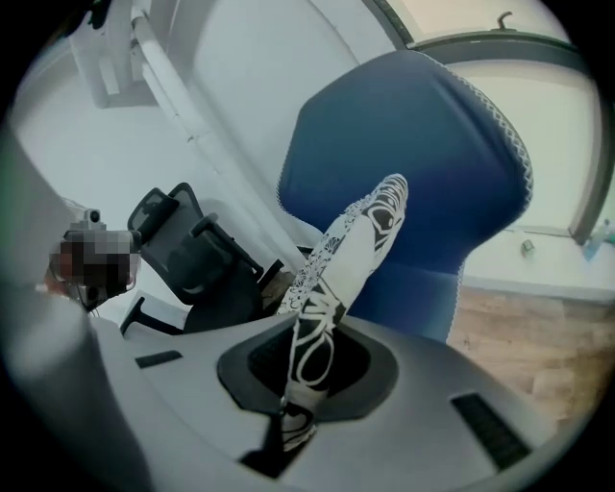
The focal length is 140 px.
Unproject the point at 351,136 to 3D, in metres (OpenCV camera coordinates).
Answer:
(0.068, -0.176, 0.204)

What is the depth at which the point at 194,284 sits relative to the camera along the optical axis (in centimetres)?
71.2

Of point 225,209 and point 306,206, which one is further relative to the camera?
point 225,209

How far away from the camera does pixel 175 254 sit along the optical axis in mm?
644

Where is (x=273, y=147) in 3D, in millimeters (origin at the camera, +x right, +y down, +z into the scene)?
(-168, -435, 581)

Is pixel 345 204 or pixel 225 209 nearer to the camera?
pixel 345 204

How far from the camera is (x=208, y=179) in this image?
88.0cm

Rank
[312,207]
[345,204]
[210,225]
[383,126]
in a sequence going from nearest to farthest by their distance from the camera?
[383,126] → [345,204] → [312,207] → [210,225]

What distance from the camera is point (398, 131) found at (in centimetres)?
15.1

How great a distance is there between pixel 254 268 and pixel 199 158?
607 millimetres

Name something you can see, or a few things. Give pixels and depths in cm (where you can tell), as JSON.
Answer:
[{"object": "black chair", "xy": [193, 250], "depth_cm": 68.4}, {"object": "blue chair", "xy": [424, 153]}, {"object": "cushion", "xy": [352, 250]}]

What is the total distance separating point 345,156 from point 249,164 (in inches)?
28.91

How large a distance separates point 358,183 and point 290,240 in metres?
0.59

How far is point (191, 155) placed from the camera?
75.9cm

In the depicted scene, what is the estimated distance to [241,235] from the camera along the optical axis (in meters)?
1.13

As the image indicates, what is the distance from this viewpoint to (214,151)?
47.4 cm

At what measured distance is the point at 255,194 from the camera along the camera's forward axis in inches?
24.34

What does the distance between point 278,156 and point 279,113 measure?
0.20m
